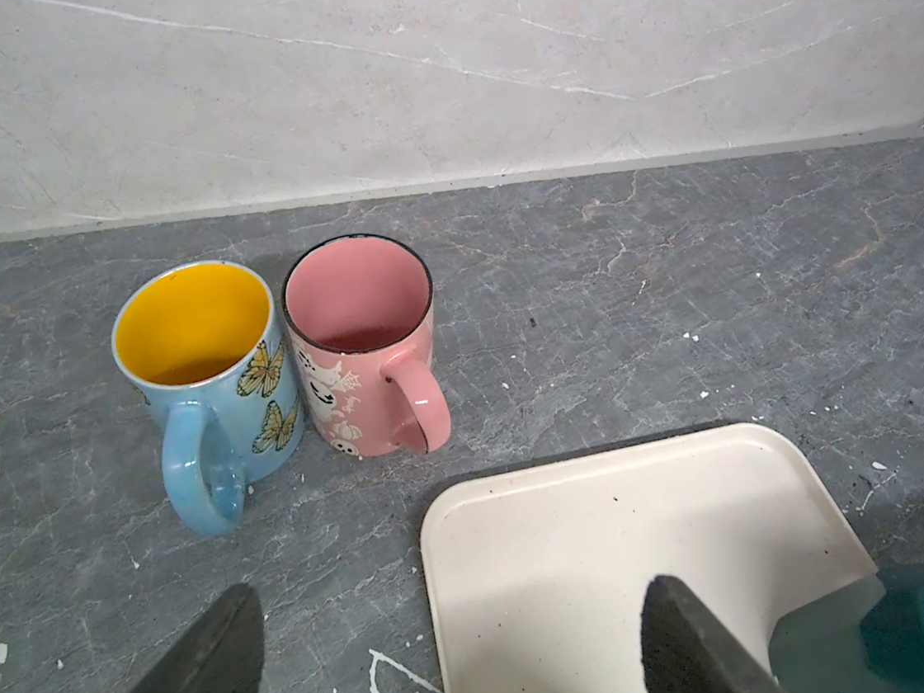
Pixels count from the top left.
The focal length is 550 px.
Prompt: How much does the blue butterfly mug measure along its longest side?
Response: Approximately 134 mm.

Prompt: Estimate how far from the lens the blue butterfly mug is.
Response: The depth is 281 mm.

